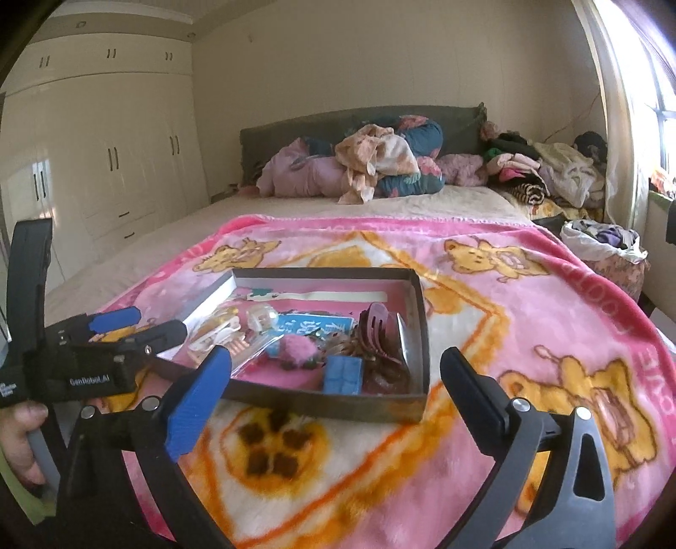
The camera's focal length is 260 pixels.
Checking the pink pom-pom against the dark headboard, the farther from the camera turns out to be the dark headboard.
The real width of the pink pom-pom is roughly 3.7 cm.
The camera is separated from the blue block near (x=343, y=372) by 19.9 cm.
